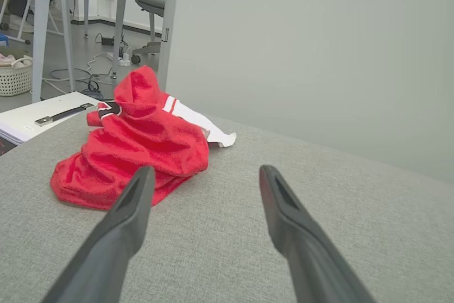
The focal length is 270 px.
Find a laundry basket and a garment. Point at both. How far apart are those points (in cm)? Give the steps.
Laundry basket: pixel (1, 80), depth ≈ 112.8 cm
Garment: pixel (144, 137), depth ≈ 28.7 cm
Gap across the image ≈ 84.0 cm
Depth gap = 112.8 - 28.7 = 84.1 cm
Distance = sqrt(gap across the image^2 + depth gap^2) = sqrt(84.0^2 + 84.1^2) = 118.9 cm
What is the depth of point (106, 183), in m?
0.26
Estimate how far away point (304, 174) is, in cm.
37.0
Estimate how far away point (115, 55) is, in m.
1.58
